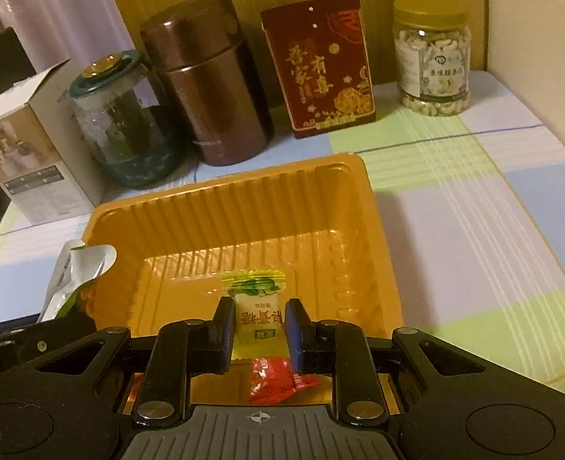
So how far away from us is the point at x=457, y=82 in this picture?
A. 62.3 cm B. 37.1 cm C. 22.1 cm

B

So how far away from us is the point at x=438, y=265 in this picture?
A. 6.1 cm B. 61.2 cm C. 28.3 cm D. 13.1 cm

C

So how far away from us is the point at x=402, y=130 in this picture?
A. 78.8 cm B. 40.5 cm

B

